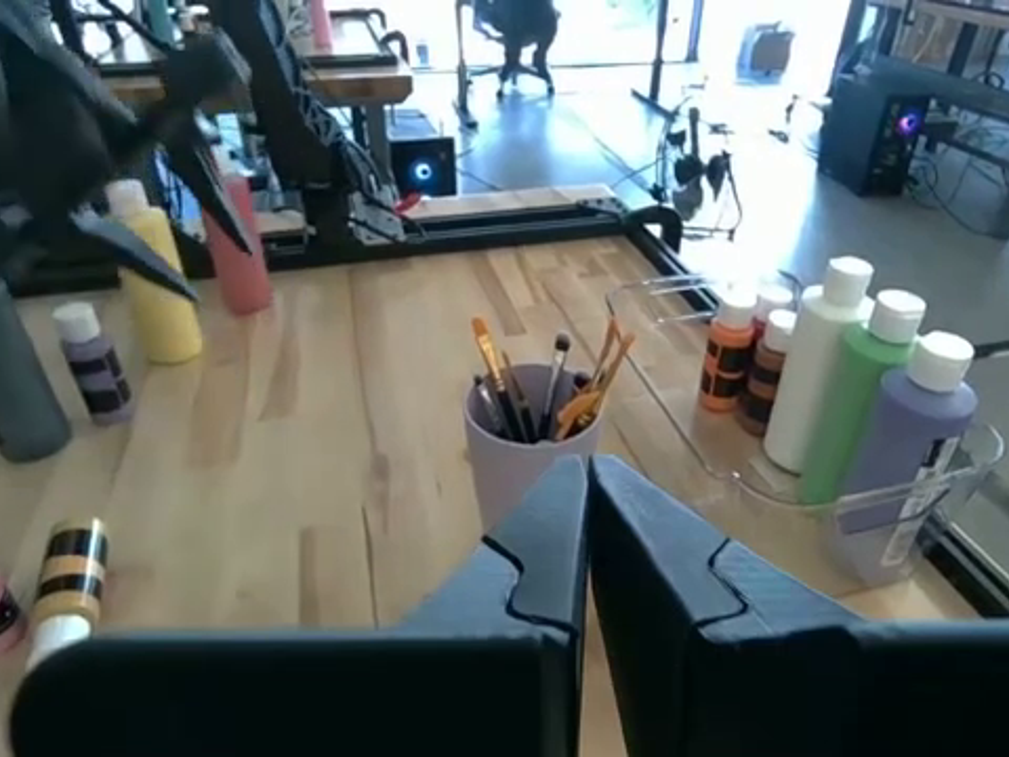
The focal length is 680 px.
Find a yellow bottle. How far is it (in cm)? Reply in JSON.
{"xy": [162, 312], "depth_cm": 60.1}
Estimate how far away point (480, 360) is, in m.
0.640
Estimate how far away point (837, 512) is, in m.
0.417
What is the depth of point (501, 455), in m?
0.354
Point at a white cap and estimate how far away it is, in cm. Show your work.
Pixel: (942, 354)
Endpoints: (926, 387), (953, 334)
Size in the image = √((953 - 926)² + (387 - 334)²) = 59 px
Actual size ≈ 3.3 cm
Distance from the camera = focal length × actual size / size in the image = 680 × 3.3 / 59 = 38.0 cm
